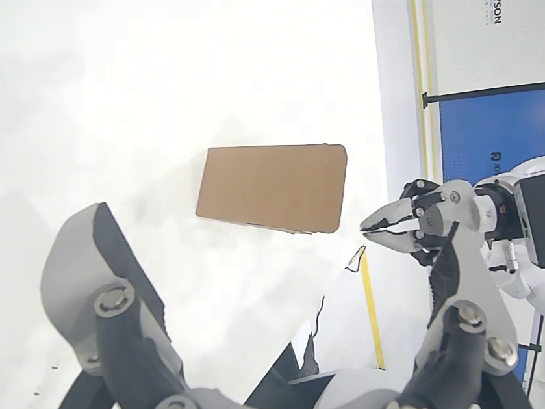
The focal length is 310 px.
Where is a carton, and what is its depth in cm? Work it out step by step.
Position in the image: (270, 187)
Endpoints: (267, 228), (275, 145)
Size in the image = √((275 - 267)² + (228 - 145)²) = 83 px
Real size ≈ 8.0 cm
Depth = focal length × real size / size in the image = 310 × 8.0 / 83 = 29.9 cm
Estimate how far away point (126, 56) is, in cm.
27.5
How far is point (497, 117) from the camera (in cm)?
270.8
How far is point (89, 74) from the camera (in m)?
0.253
